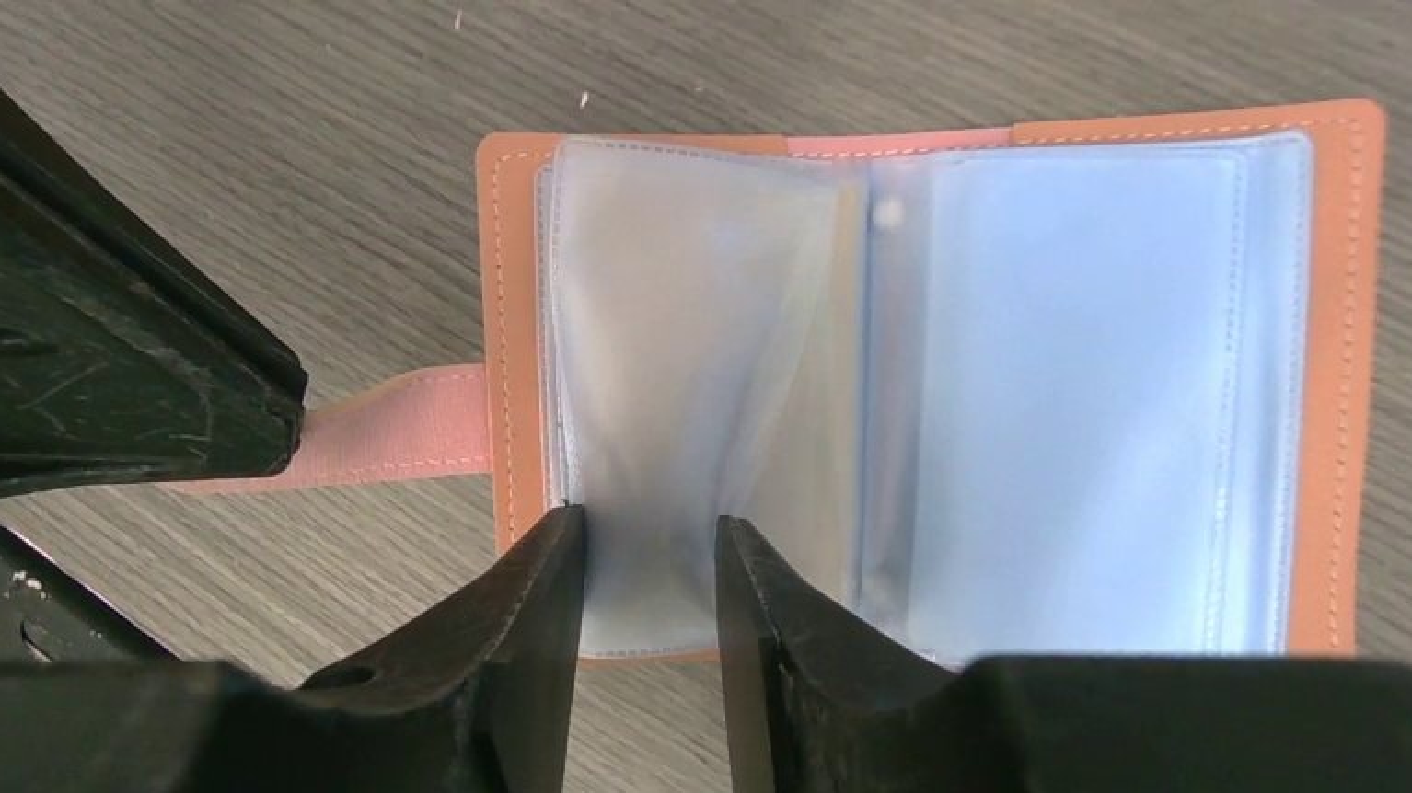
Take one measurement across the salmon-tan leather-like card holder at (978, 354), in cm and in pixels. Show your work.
Actual span ≈ 16.1 cm
Edge pixels: (486, 403), (1368, 375)
Span in pixels = √((1368 - 486)² + (403 - 375)²) = 882 px
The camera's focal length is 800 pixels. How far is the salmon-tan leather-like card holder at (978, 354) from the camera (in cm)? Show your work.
Distance = focal length × actual span / span in pixels = 800 × 16.1 / 882 = 14.6 cm
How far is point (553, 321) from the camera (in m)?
0.150
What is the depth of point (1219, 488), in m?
0.144
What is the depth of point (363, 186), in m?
0.182
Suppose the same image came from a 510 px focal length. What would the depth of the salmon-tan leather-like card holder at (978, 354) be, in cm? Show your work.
Distance = focal length × actual span / span in pixels = 510 × 16.1 / 882 = 9.3 cm
